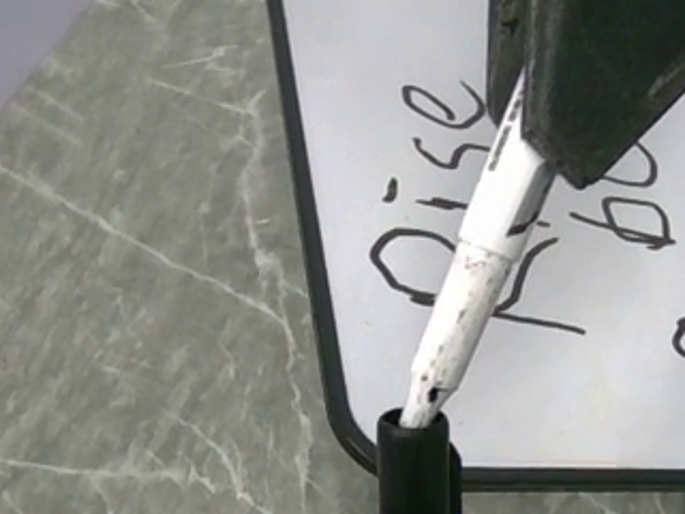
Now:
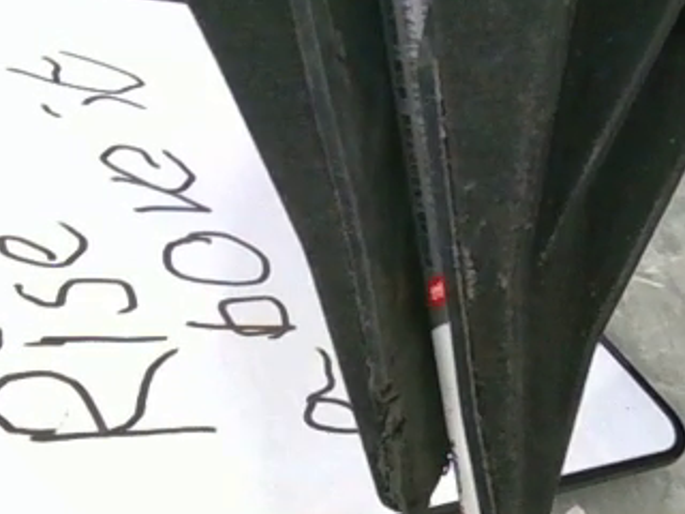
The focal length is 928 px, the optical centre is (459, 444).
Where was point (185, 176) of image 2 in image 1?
hidden
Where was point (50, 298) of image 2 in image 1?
[444, 159]
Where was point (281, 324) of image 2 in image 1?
[661, 235]
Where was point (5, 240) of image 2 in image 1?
[410, 91]
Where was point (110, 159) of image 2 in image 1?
hidden
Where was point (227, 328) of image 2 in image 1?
[609, 228]
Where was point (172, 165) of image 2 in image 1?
hidden
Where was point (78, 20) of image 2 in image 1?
out of view
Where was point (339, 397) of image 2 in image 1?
out of view
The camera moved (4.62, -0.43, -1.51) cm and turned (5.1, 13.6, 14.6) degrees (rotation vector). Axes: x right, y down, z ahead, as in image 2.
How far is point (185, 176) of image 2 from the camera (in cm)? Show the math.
Match in image 1: hidden, so can't triangulate
Depth ~ 42.6 cm
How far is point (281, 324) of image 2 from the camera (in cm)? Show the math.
Match in image 1: (661, 235)
Lens distortion: small
Without the rotation = (661, 235) rotated by (-5.1, -13.6, -14.6) degrees = (392, 308)
Shift in x = 392 - 281 = 111 px
Pixels from centre = 392 - 459 = -67 px
Depth = (focal length * move right - pixels from centre * move ahead) / shift = (928 * 4.62 - (-67) * (-1.51)) / 111 = (4287.36 - 101.17) / 111 = 4186.19 / 111 = 37.7 cm
